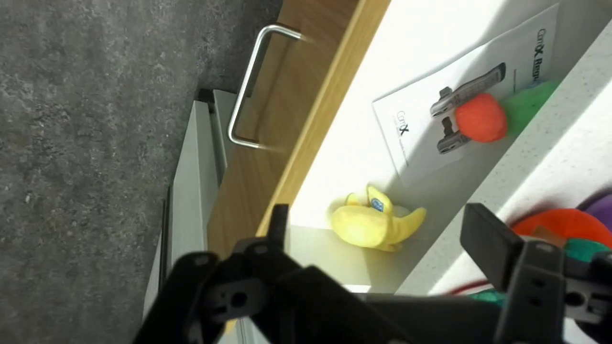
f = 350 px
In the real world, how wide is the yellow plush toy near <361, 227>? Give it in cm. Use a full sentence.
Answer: The yellow plush toy near <361, 227> is roughly 10 cm across.
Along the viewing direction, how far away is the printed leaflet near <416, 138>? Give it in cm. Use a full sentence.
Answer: The printed leaflet near <416, 138> sits 43 cm from the camera.
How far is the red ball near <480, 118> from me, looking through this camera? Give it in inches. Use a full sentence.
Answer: The camera is separated from the red ball near <480, 118> by 16 in.
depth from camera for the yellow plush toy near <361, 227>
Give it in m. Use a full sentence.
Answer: The yellow plush toy near <361, 227> has a depth from the camera of 0.43 m.
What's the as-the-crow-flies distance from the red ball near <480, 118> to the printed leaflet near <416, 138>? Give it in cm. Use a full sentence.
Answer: The straight-line distance between the red ball near <480, 118> and the printed leaflet near <416, 138> is 7 cm.
